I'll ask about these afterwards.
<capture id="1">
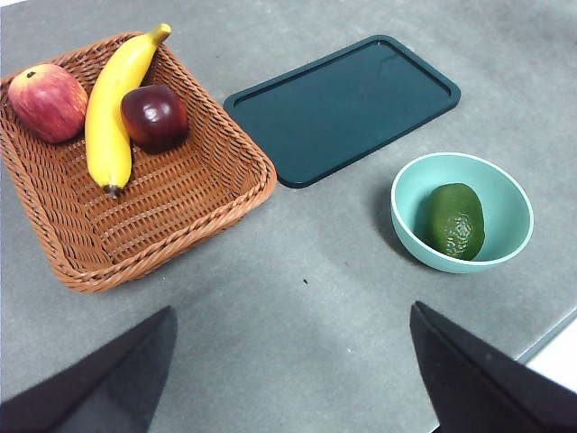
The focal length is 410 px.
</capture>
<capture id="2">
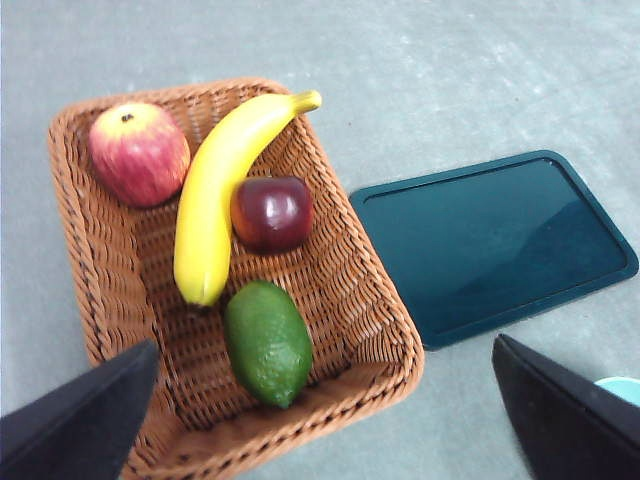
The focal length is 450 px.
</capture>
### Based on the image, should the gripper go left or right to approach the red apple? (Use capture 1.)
left

